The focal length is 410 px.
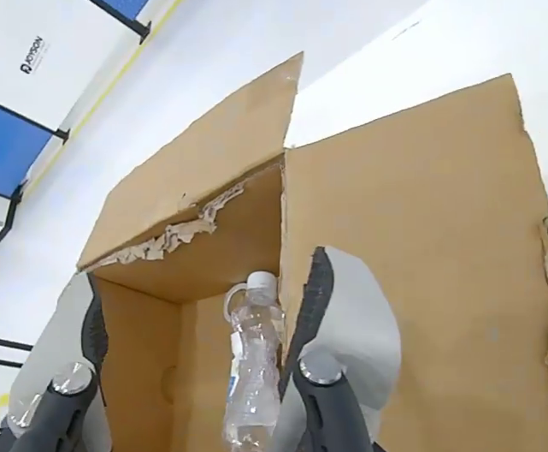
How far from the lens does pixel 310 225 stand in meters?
0.246

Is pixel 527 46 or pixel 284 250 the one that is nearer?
pixel 284 250

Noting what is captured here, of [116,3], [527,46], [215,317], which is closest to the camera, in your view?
[527,46]

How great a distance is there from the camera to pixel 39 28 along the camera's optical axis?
9.263 ft

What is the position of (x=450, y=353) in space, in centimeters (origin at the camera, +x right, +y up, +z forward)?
(8.0, -5.9, 19.3)

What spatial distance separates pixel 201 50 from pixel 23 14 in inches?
58.01

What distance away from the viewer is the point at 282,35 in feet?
6.146

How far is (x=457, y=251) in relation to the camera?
0.678 feet

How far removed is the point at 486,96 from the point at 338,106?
276 millimetres

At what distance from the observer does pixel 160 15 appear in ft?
9.827

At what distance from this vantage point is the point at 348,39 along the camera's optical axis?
1567 mm

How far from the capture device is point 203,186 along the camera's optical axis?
32.5cm

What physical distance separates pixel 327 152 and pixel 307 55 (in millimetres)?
1580

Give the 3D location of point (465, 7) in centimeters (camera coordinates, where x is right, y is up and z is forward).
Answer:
(17.7, 20.5, 41.9)

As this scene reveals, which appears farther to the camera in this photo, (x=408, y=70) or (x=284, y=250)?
(x=408, y=70)

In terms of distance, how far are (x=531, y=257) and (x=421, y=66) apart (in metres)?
0.297

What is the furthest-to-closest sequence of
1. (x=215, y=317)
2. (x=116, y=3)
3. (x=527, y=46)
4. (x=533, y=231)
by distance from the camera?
(x=116, y=3)
(x=215, y=317)
(x=527, y=46)
(x=533, y=231)

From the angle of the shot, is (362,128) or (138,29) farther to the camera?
(138,29)

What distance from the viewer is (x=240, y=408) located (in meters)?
0.351

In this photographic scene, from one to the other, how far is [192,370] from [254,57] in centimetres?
177.2

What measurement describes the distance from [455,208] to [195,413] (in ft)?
1.306

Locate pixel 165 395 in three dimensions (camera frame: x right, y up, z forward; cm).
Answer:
(-14.2, -21.8, 49.0)

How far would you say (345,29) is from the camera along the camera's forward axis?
1.598 meters
